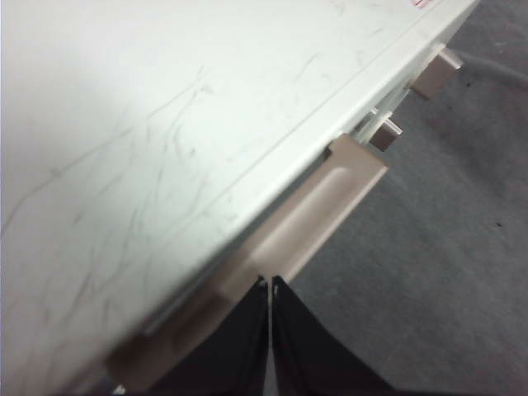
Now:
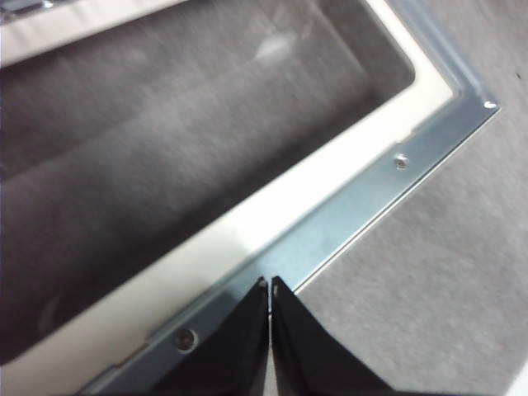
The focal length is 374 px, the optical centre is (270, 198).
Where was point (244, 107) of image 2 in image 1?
hidden
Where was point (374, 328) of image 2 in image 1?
out of view
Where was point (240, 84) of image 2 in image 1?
hidden
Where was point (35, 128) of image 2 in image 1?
hidden
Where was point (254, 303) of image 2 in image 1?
on the gripper
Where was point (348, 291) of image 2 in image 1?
out of view
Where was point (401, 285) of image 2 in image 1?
out of view
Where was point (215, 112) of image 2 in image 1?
hidden
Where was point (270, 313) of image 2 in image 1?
on the gripper
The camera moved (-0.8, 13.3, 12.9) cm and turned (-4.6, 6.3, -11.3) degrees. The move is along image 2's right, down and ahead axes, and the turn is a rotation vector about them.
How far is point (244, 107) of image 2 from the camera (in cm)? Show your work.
Match in image 1: hidden, so can't triangulate
Estimated depth ≈ 20.7 cm
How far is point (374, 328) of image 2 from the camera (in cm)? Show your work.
Match in image 1: out of view, so can't triangulate
Estimated depth ≈ 19.8 cm
